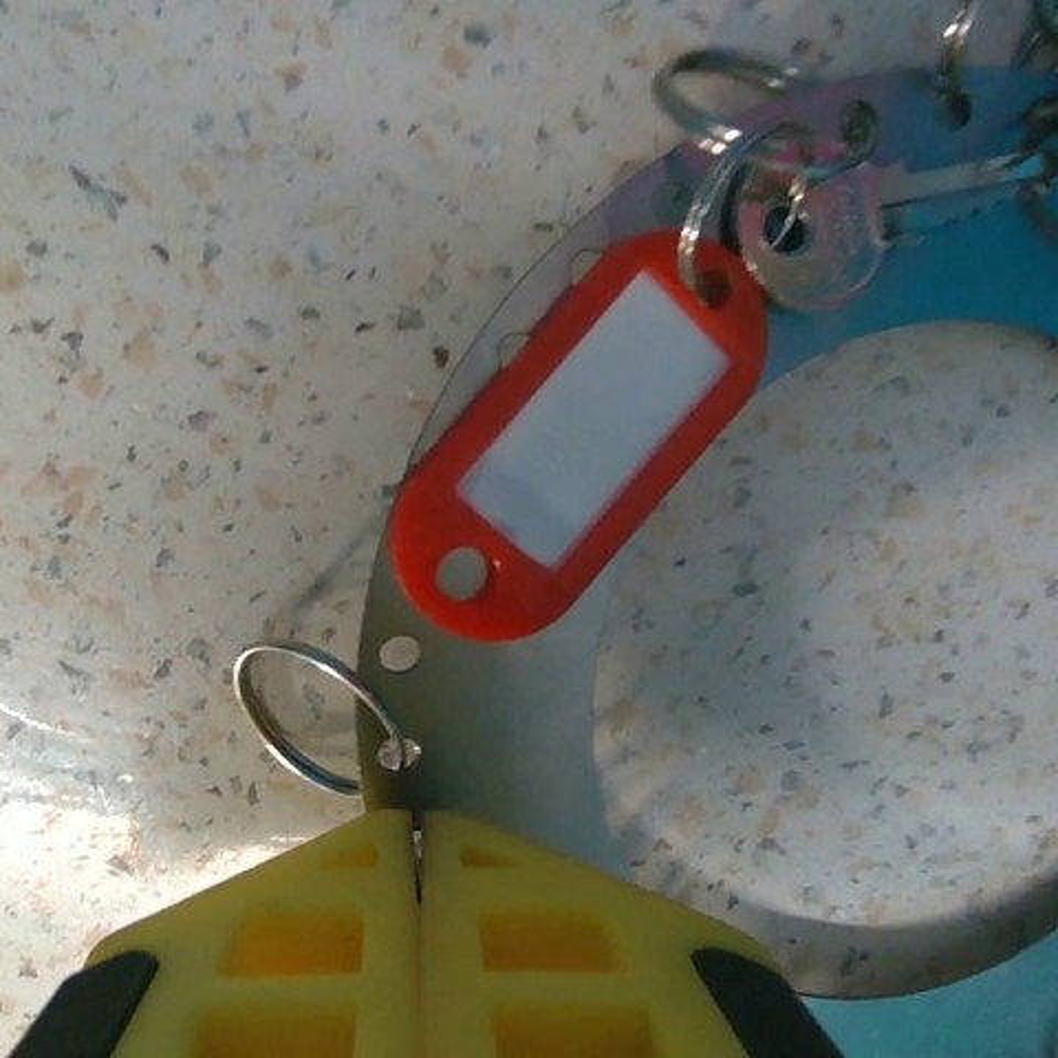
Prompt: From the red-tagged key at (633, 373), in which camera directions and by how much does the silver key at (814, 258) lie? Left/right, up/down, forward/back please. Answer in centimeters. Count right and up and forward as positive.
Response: (2.2, 1.4, 0.5)

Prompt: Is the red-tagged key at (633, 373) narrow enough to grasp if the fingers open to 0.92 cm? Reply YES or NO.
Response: NO

